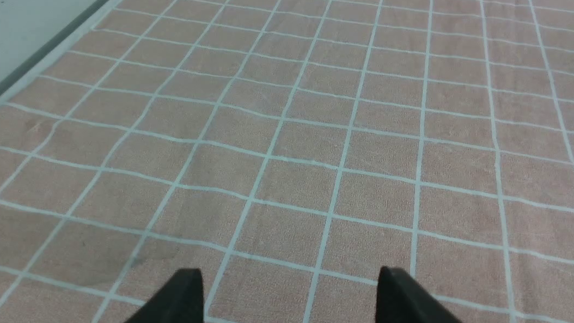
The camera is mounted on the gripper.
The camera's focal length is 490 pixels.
The z-distance from the camera to point column 216, row 173 is 0.30m.
Relative to the camera, point column 462, row 105 sits at a depth of 0.36m.
The 3D distance between point column 462, row 105 and point column 216, row 173 comes to 0.18m.
The z-distance from the camera to point column 542, row 54 is 0.41m.
The scene depth at point column 246, row 254 is 0.26m.
Point column 232, row 246 lies at roughly 0.26m from the camera.
